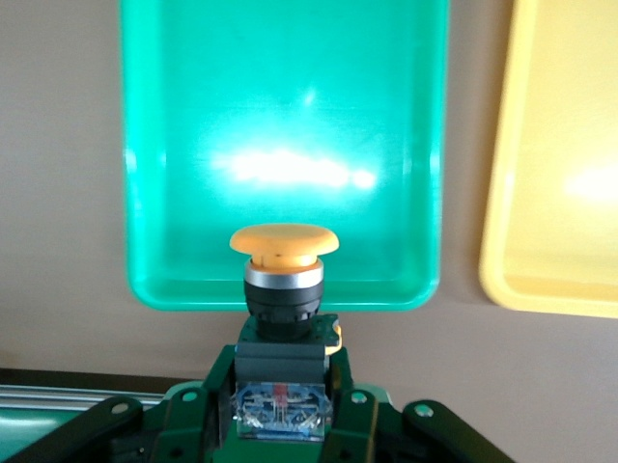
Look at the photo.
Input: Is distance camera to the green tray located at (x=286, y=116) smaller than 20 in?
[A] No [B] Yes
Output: [B]
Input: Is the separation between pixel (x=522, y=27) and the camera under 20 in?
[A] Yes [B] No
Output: [A]
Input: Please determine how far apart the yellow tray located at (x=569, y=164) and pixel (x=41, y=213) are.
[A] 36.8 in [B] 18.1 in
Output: [B]
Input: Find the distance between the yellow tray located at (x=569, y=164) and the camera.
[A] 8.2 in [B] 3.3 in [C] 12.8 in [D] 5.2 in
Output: [C]
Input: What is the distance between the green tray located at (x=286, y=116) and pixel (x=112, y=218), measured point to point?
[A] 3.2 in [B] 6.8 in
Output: [B]
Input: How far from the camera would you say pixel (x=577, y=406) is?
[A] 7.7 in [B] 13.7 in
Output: [B]
